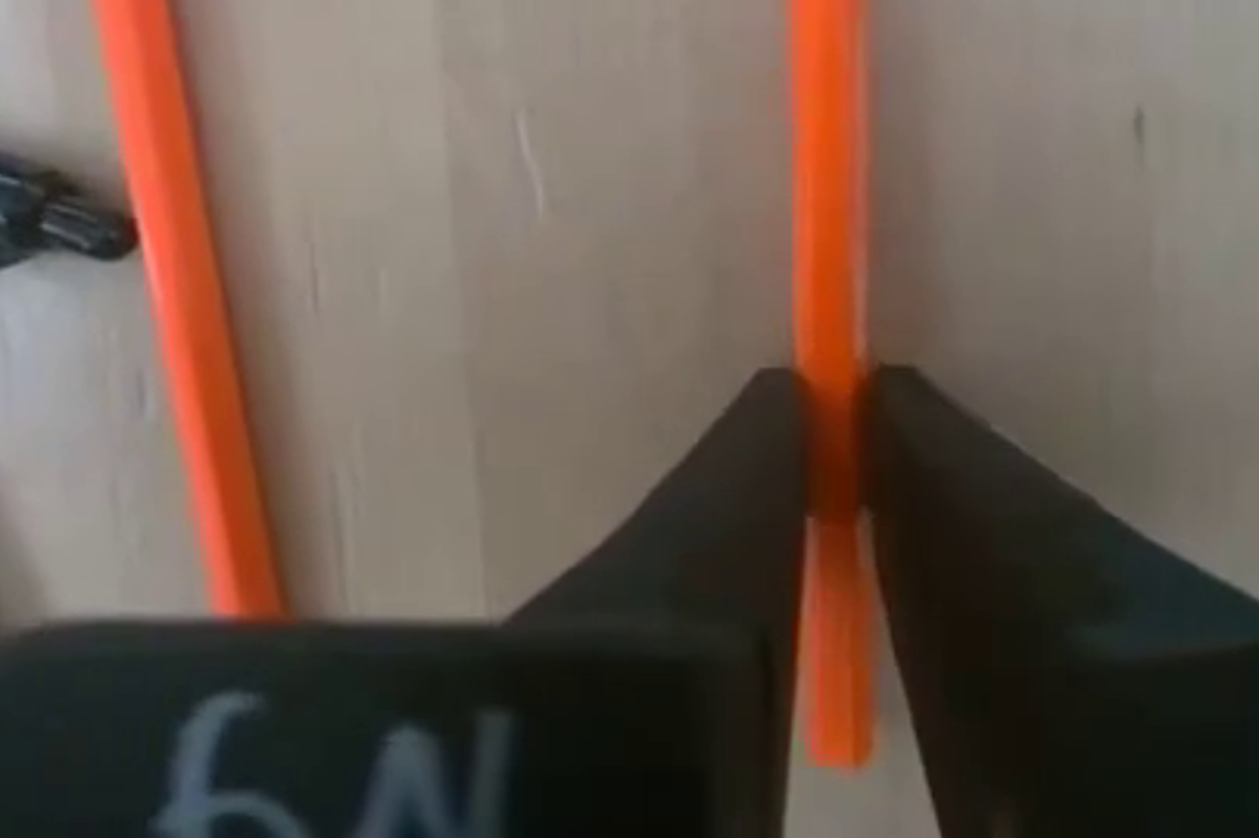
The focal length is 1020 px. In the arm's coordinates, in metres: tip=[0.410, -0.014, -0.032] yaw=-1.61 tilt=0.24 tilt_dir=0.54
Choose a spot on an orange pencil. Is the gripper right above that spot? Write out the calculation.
Orange pencil: pixel (253, 559)
Spot straight below the gripper: (836, 448)
Error right in the image ≈ -0.057 m
Error up in the image ≈ -0.008 m
Image right, in the arm's axes = (cos(yaw), sin(yaw)) = (cos(-1.61), sin(-1.61)) = (-0.039, -0.999)
Image up, in the arm's axes = (-sin(yaw), cos(yaw)) = (0.999, -0.039)
Move = error right × image right + error up × image up = -0.057 × (-0.039, -0.999) + (-0.008) × (0.999, -0.039) = (-0.006, 0.057) m
New position = tip + move = (0.410, -0.014) + (-0.006, 0.057) = (0.404, 0.043) m
Distance to move = √((-0.006)² + 0.057²) = 0.057 m
Lined up (within 0.02 m)? 0.057 ≥ 0.02, so no
